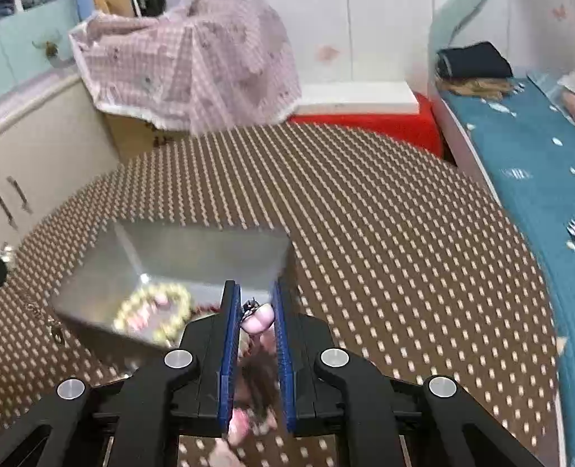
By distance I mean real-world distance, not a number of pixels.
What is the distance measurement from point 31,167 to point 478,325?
3.507 ft

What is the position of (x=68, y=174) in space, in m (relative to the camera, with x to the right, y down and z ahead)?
(-0.699, -0.182, 0.936)

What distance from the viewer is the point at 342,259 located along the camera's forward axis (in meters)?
0.290

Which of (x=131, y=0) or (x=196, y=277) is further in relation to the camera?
(x=131, y=0)

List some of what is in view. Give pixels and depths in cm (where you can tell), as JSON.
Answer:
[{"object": "grey metal tin", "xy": [260, 252], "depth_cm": 23.6}, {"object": "round brown polka-dot table", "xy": [400, 241], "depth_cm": 29.6}, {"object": "pink cat charm", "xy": [256, 318]}, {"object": "cream bead bracelet", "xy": [153, 314]}]

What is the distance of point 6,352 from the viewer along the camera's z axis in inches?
9.07

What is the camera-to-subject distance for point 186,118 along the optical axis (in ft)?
3.100

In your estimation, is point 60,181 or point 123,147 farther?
point 123,147

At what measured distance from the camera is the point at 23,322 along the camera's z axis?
0.848ft

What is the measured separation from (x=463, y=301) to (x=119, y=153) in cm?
125.5

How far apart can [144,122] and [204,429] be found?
1.172 m

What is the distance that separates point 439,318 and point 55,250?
0.399m

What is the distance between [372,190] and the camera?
0.354 m

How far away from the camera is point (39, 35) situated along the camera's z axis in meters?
0.786

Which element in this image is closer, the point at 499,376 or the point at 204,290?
the point at 499,376

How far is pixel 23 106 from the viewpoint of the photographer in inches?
29.66

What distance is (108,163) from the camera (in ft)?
3.722

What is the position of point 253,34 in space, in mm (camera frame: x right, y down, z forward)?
(-114, -739, 1134)
